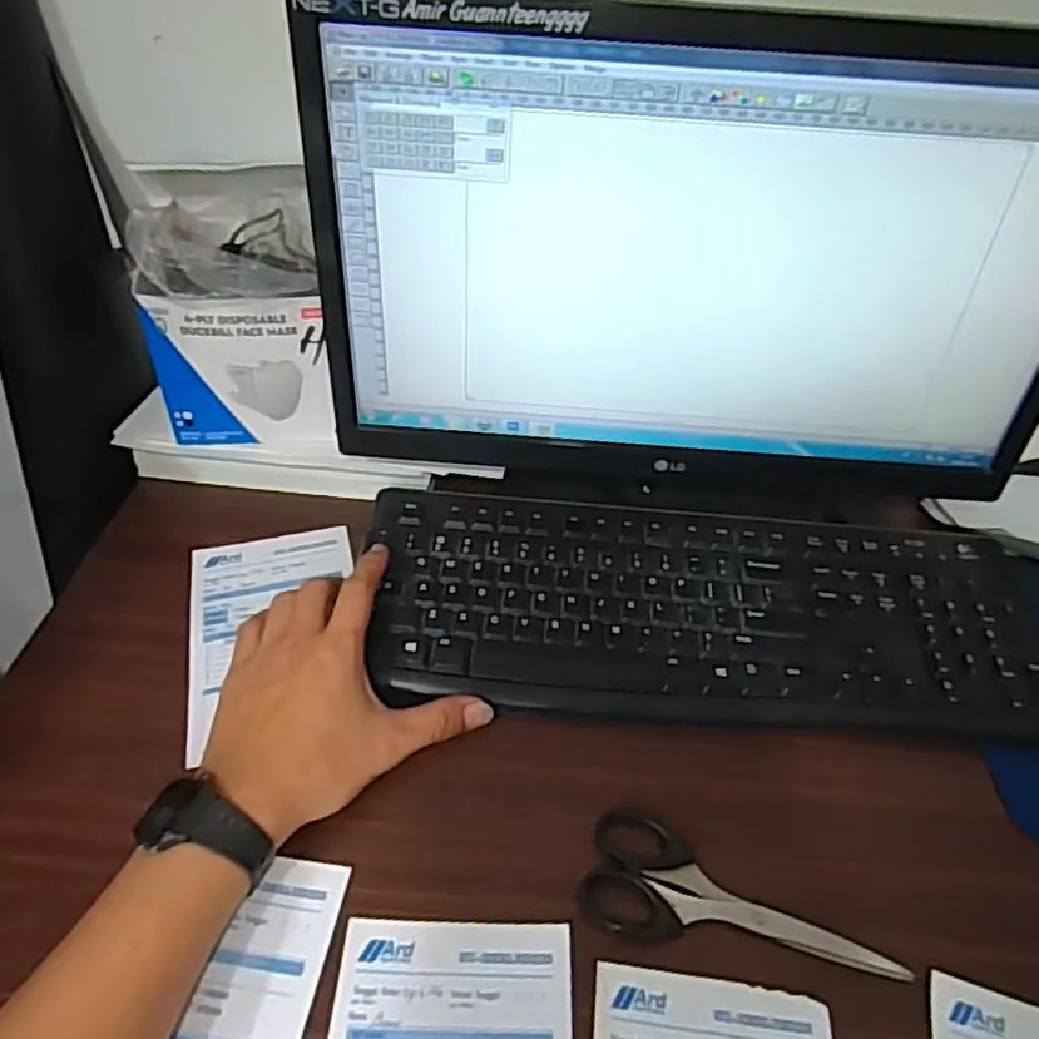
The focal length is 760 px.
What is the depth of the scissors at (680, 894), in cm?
36.6
